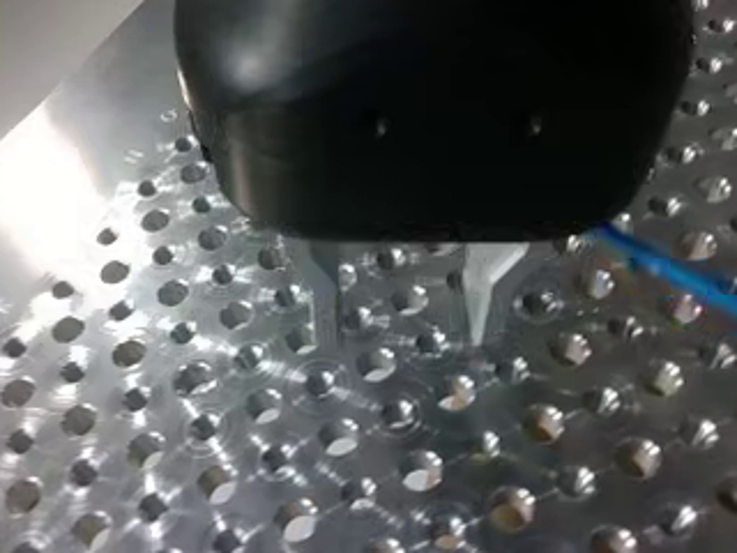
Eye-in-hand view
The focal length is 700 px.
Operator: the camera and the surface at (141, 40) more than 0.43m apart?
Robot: No
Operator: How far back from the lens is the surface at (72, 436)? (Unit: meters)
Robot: The camera is 0.165m from the surface at (72, 436).
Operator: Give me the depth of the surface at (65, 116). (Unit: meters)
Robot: That's 0.239m.
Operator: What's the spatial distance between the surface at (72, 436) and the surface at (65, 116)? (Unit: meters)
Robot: The distance is about 0.123m.
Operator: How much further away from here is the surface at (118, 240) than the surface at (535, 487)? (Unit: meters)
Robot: The surface at (118, 240) is farther by 0.056m.
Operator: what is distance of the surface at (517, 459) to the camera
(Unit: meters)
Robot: 0.150m.
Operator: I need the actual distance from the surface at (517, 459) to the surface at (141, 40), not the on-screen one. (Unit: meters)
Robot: I'd say 0.204m.
